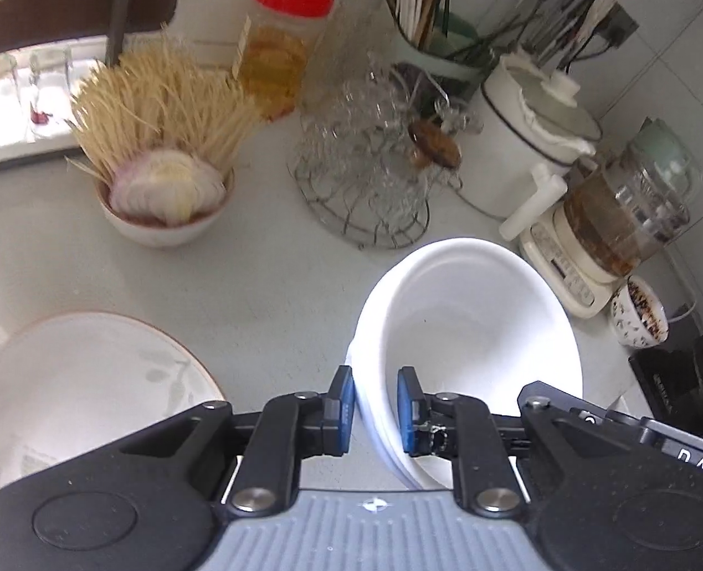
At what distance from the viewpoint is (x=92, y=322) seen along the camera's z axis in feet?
0.782

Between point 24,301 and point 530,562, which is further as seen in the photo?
point 24,301

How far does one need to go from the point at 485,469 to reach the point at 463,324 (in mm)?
142

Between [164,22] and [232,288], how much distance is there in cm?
28.7

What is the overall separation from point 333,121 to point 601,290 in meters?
0.459

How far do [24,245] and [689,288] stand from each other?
1.279m

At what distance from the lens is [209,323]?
12.82 inches

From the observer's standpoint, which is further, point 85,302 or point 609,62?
point 609,62

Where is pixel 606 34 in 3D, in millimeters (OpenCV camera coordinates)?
(530, -535, 634)

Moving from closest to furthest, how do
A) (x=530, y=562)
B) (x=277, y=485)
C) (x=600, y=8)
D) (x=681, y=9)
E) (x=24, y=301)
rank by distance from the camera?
(x=530, y=562), (x=277, y=485), (x=24, y=301), (x=600, y=8), (x=681, y=9)

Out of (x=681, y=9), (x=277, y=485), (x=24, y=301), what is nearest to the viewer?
(x=277, y=485)

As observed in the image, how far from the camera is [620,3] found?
56.1 centimetres

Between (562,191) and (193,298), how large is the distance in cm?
41.7

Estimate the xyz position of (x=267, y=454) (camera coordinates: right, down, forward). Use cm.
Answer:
(-1.7, 3.3, 7.6)

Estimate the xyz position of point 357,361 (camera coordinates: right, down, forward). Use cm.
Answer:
(0.2, 2.6, 14.1)

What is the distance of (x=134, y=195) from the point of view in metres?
0.257

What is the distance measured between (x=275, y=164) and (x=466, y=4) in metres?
0.397

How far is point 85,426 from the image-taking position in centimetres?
23.1

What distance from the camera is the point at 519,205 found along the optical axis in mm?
531

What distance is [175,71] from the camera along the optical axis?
285 mm

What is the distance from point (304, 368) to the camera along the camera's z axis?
1.120 ft

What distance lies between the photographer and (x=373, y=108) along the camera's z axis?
347 millimetres

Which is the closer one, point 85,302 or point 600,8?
point 85,302
